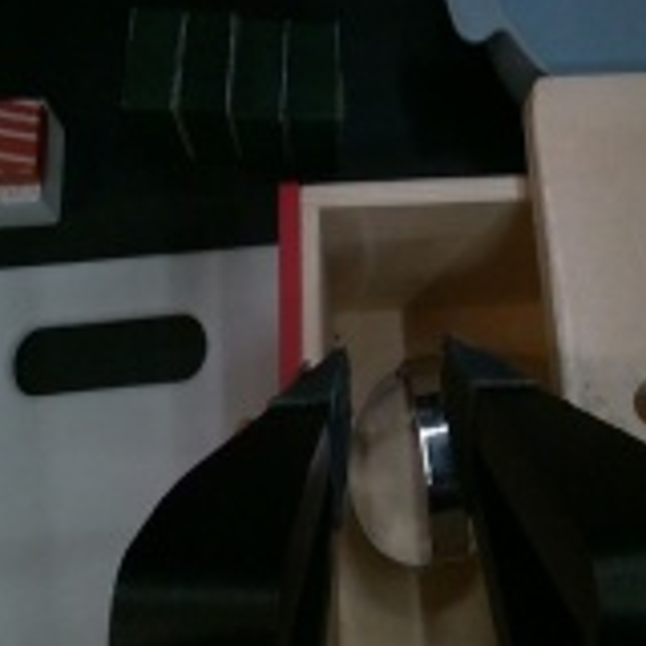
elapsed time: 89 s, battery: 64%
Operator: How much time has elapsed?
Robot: 89 s
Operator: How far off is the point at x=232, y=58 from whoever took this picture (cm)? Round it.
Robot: roughly 28cm
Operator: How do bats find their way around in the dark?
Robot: Many bats use echolocation, making high-pitched calls and listening for the echoes.
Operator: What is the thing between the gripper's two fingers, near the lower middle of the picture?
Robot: A shiny, rounded metallic object
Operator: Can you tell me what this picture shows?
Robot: A black two-fingered gripper reaches over an open wooden box with a shiny rounded object inside, with a light board with a slot to the left and dark green blocks behind.
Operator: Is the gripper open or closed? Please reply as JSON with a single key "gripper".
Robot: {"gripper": "open"}
